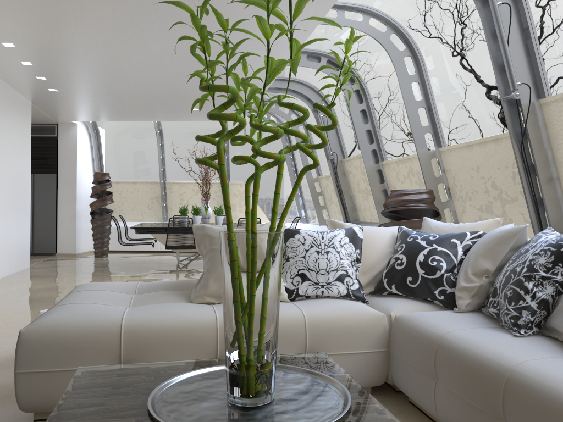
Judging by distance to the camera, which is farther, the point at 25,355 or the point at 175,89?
the point at 175,89

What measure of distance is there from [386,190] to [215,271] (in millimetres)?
4767

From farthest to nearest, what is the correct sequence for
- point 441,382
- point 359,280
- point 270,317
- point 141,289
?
1. point 141,289
2. point 359,280
3. point 441,382
4. point 270,317

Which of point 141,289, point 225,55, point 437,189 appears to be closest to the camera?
point 141,289

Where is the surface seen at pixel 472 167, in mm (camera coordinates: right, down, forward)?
(1963, -449, 5008)

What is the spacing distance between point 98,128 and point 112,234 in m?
2.54

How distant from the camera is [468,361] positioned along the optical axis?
1947 millimetres

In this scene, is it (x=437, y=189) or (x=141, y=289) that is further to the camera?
(x=437, y=189)

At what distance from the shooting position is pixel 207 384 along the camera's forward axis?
163 centimetres

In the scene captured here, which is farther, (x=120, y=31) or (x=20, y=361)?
(x=120, y=31)

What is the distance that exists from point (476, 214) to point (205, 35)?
4.44 meters

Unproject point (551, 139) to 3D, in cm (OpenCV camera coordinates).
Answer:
(217, -58, 392)

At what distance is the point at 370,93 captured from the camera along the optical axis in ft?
22.5

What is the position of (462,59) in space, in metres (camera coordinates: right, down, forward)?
(1.78, -1.49, 4.79)

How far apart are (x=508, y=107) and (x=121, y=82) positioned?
5.43 meters

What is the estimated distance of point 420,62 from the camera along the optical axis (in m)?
5.44

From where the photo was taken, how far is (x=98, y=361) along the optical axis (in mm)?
2294

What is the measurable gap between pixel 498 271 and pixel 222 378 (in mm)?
1561

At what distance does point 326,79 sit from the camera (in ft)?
25.4

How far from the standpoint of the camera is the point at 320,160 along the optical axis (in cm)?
978

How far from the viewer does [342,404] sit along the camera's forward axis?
1.47 meters

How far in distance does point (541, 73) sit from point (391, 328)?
2.61m

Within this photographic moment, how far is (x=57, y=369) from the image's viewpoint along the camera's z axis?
2250mm
